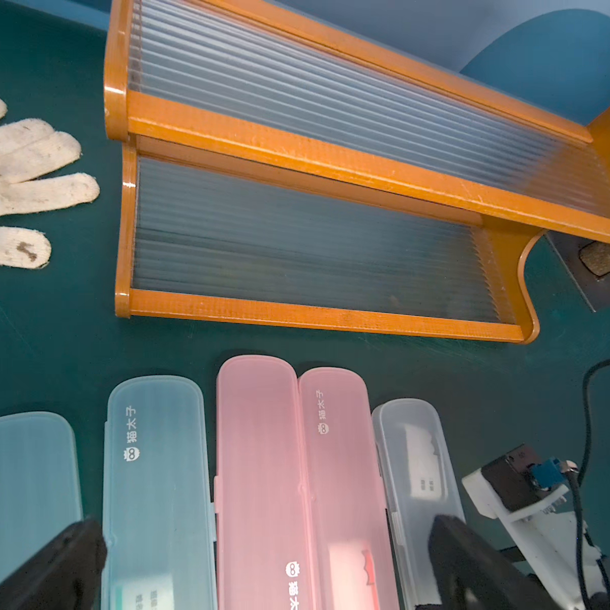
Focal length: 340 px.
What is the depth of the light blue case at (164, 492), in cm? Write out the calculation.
Actual size ≈ 7.4 cm
Opposite edges: (103, 492), (209, 492)
Apparent size = 209 - 103 = 106 px
Depth = focal length × actual size / apparent size = 340 × 7.4 / 106 = 23.7 cm
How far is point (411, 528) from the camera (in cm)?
31.3
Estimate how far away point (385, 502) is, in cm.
31.0
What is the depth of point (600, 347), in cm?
51.0
